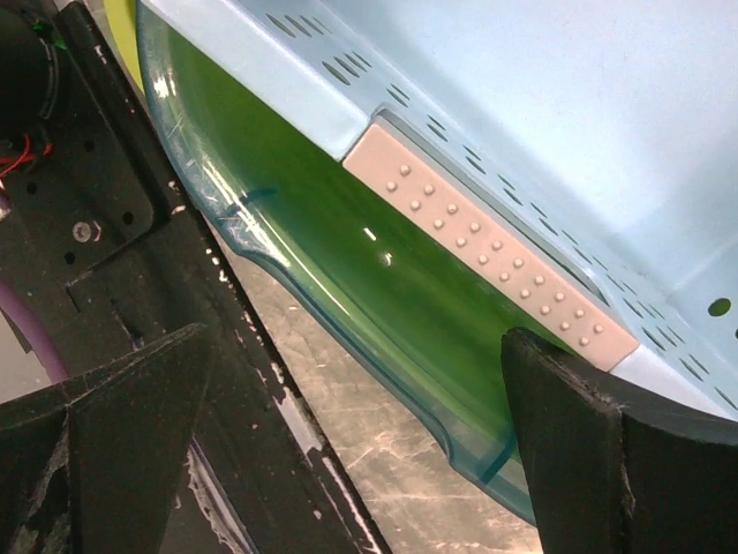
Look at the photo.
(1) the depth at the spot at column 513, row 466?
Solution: 0.142 m
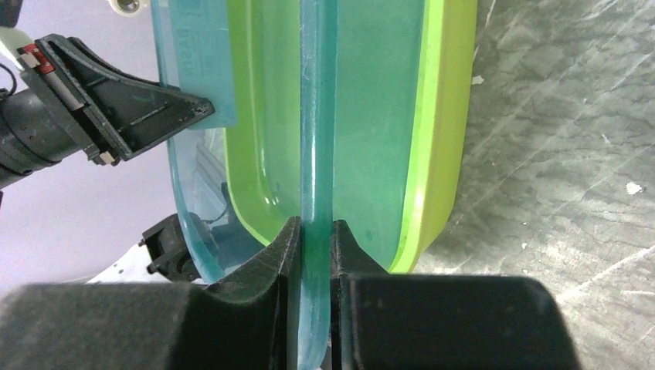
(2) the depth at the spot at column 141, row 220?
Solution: 0.696 m
